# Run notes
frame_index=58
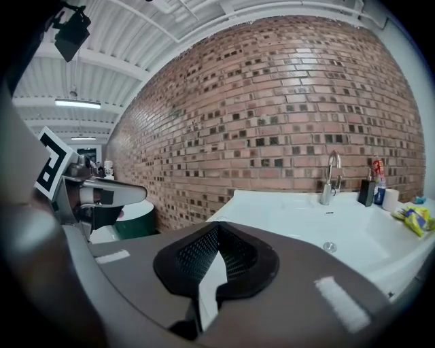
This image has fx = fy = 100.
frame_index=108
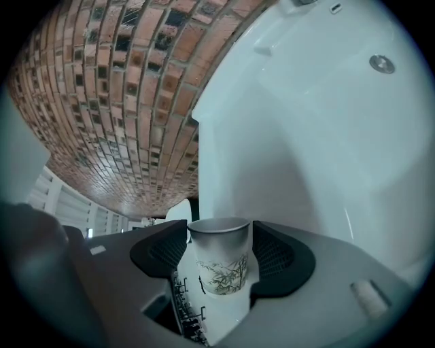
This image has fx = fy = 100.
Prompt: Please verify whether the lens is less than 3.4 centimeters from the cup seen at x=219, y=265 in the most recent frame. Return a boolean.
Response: false

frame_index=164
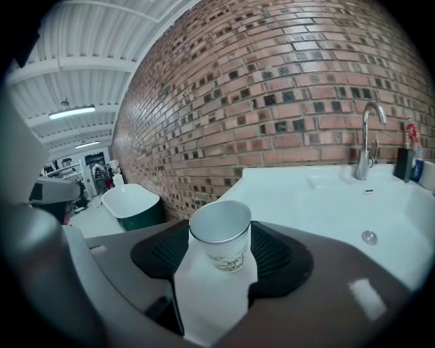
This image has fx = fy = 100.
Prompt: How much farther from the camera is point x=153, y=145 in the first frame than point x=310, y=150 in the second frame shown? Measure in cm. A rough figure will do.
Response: 99 centimeters

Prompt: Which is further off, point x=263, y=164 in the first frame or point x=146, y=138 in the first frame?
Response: point x=146, y=138 in the first frame

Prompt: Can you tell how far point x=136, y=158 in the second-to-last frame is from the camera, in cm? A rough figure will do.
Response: 51 centimeters

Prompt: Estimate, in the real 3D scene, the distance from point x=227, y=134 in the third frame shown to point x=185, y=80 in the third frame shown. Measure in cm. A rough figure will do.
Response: 50 centimeters

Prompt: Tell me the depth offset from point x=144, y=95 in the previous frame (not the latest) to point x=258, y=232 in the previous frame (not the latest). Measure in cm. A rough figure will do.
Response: -17 centimeters

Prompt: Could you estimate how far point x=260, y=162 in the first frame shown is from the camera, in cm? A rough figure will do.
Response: 56 centimeters

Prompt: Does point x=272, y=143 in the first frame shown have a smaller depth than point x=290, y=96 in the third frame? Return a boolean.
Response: false

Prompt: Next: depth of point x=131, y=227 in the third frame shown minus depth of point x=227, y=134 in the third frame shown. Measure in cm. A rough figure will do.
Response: 37 centimeters

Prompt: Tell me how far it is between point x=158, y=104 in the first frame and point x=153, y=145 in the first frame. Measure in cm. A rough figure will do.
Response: 52 centimeters

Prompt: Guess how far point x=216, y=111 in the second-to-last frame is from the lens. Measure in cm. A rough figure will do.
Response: 25 centimeters

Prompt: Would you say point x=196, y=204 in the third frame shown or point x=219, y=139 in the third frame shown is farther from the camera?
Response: point x=196, y=204 in the third frame shown

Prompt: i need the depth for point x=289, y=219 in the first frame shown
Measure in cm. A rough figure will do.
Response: 35 centimeters

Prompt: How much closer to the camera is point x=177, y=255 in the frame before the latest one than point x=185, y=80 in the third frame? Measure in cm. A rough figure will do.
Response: 46 centimeters

